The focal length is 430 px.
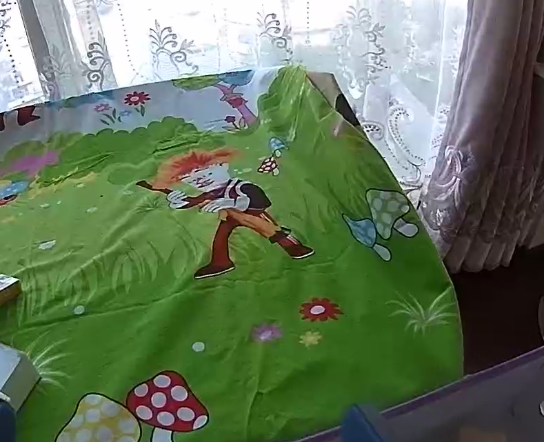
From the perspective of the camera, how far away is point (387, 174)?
438mm

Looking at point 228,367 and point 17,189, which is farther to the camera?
point 17,189

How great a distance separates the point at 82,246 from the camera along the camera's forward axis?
0.434 metres

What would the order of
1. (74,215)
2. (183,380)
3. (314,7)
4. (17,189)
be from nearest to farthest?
(183,380)
(74,215)
(17,189)
(314,7)

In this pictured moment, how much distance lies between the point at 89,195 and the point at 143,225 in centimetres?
11.7

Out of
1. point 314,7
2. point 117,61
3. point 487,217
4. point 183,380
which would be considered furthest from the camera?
point 487,217

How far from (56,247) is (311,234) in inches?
11.14

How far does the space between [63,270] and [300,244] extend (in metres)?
0.248

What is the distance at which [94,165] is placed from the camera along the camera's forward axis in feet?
1.920

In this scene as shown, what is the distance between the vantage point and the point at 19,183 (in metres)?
0.565

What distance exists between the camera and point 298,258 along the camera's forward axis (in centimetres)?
41.8

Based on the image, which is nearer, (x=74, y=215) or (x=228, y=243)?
(x=228, y=243)

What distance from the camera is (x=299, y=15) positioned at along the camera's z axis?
787 millimetres

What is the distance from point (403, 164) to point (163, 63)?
705 millimetres

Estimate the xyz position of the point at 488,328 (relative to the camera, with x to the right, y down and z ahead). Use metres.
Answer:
(0.648, 0.281, 1.100)

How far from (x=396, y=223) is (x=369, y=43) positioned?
599 millimetres

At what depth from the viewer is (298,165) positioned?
1.712 feet

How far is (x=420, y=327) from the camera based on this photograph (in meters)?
0.343

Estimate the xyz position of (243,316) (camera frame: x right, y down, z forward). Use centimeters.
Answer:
(-2.3, 8.1, 35.8)

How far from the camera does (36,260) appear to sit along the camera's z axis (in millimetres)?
414

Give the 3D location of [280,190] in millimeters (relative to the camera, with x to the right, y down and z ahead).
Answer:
(11, -37, 520)

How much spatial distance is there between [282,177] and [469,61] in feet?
2.088

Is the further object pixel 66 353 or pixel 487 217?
pixel 487 217
